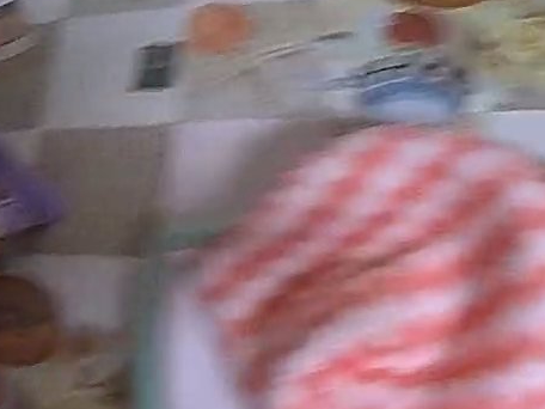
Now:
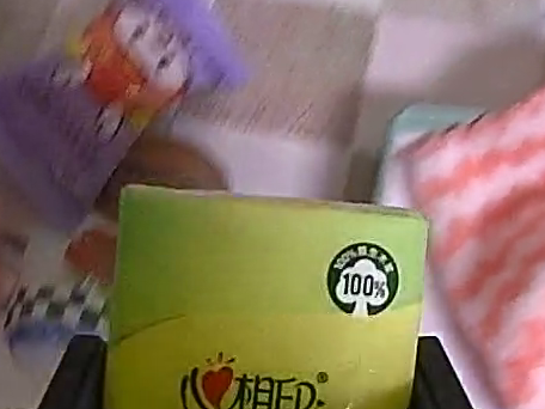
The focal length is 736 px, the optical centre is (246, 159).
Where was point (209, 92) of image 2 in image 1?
[35, 230]
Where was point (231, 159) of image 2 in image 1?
[60, 285]
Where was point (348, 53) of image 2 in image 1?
[149, 169]
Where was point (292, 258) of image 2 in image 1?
moved
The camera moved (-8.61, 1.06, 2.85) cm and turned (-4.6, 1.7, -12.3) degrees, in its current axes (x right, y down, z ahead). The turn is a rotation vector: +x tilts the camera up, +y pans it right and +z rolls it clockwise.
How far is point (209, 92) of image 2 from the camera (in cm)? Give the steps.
Match in image 1: (35, 230)
Lens distortion: too large to triangulate
Estimated depth: about 27.6 cm
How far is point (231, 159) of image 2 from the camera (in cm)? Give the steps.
Match in image 1: (60, 285)
Lens distortion: too large to triangulate
Estimated depth: about 26.5 cm
